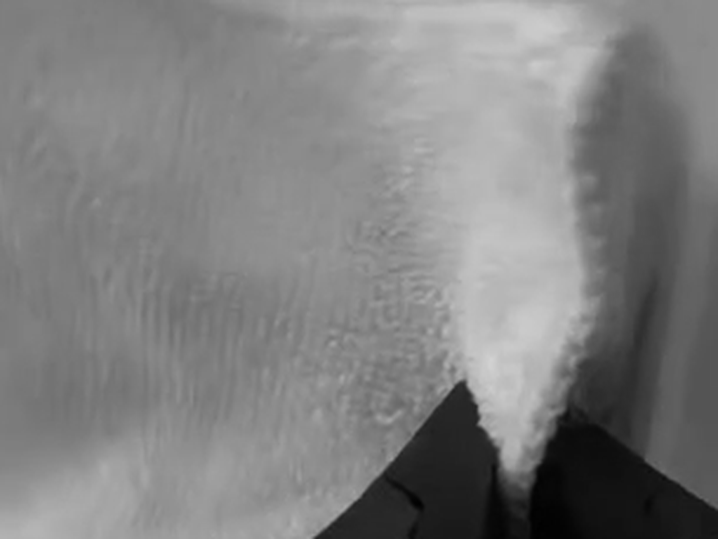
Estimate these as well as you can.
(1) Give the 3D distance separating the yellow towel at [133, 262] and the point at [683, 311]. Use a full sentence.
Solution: Going straight from the yellow towel at [133, 262] to the point at [683, 311] covers 11.9 cm.
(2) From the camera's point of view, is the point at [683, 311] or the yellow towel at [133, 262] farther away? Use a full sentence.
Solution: Between the yellow towel at [133, 262] and the point at [683, 311], the object deeper in the scene is the point at [683, 311].
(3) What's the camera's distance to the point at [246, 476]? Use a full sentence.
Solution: The picture puts the point at [246, 476] at a depth of 13.9 cm.
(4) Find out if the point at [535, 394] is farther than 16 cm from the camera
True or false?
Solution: False.
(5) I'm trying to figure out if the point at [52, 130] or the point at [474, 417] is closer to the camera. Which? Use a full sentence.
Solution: Of the point at [474, 417] and the point at [52, 130], the one nearer the lens is the point at [474, 417].
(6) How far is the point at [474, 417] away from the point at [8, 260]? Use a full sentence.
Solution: In the real scene, the point at [474, 417] and the point at [8, 260] are separated by 10.1 cm, point to point.
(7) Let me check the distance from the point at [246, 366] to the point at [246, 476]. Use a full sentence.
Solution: The actual distance between the point at [246, 366] and the point at [246, 476] is close to 2.0 cm.
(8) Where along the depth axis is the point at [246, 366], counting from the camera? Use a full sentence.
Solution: The distance between the lens and the point at [246, 366] is 14.0 cm.
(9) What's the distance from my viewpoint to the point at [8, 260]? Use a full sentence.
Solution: Seen from the camera, the point at [8, 260] lies at a depth of 15.0 cm.
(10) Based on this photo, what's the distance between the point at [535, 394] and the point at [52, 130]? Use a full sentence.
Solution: The segment joining the point at [535, 394] and the point at [52, 130] has a length of 10.5 cm.
